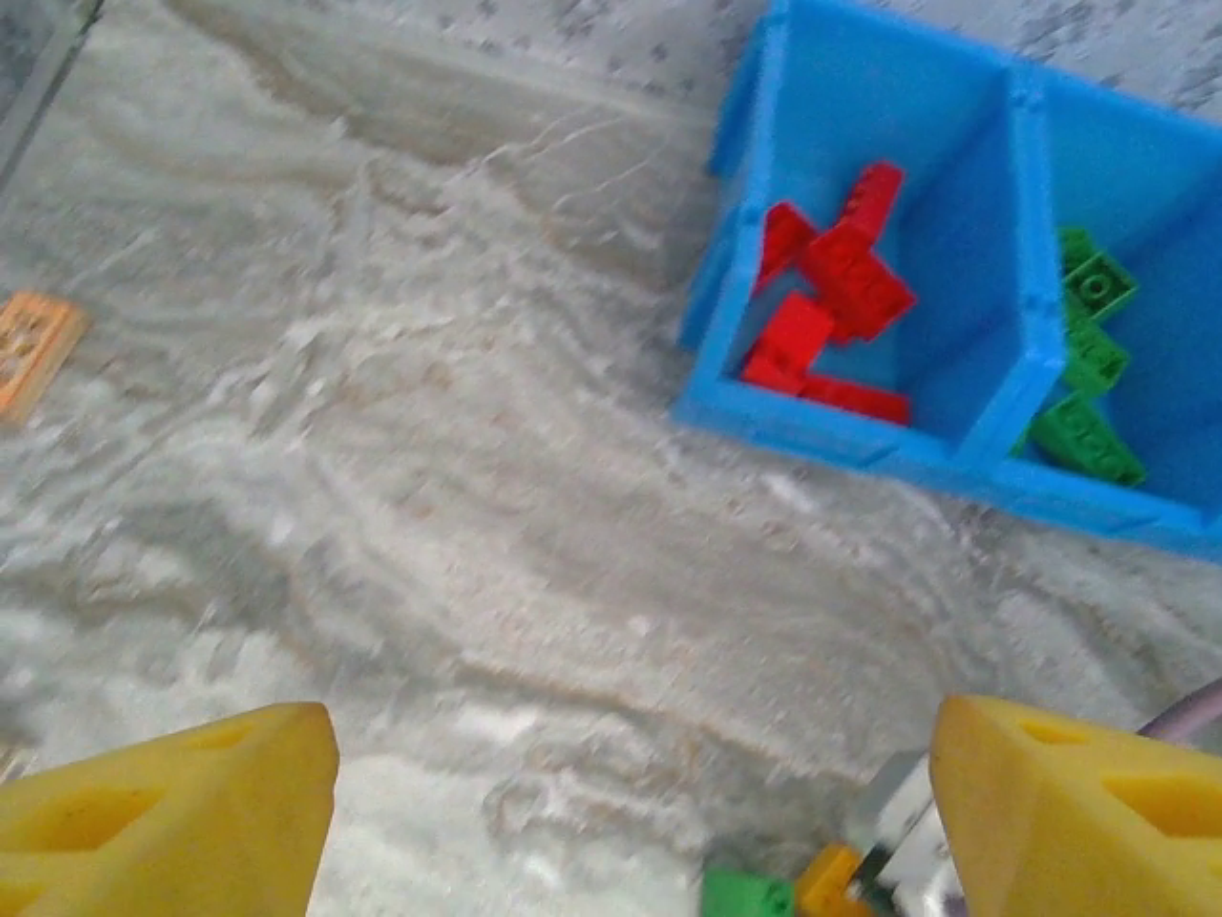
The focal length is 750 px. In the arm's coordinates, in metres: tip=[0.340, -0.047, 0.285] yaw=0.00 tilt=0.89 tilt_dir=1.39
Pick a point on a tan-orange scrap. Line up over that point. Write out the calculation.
Tan-orange scrap: at (29, 348)
Going straight down, the gripper lands at: (497, 779)
Gap right in the picture: about -0.233 m
Gap up in the picture: about 0.183 m
Picture right, in the arm's axes = (cos(yaw), sin(yaw)) = (cos(0.00), sin(0.00)) = (1.000, 0.000)
Picture up, in the arm's axes = (-sin(yaw), cos(yaw)) = (0.000, 1.000)
Move = gap right * picture right + gap up * picture up = -0.233 * (1.000, 0.000) + 0.183 * (0.000, 1.000) = (-0.233, 0.183) m
Target = tip + move = (0.340, -0.047) + (-0.233, 0.183) = (0.107, 0.136) m
Distance to move = sqrt((-0.233)^2 + 0.183^2) = 0.296 m
Lined up already (within 0.02 m)? 0.296 >= 0.02, so no
